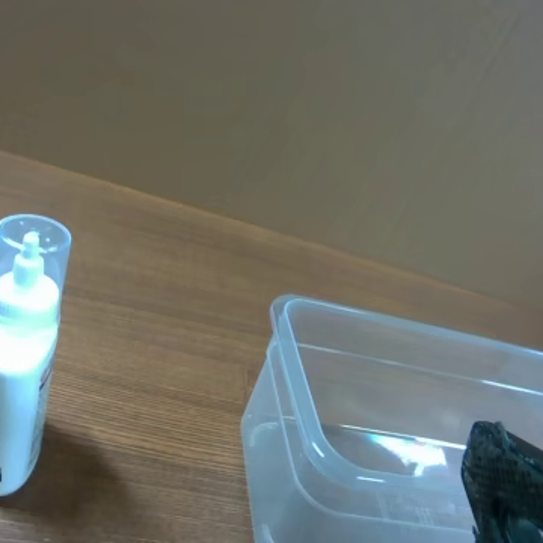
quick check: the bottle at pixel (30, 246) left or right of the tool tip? left
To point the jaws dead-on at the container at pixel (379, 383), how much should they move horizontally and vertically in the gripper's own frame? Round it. right: 10 cm and down: 15 cm
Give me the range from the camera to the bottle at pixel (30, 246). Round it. 20 cm
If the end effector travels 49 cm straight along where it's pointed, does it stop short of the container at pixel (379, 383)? no
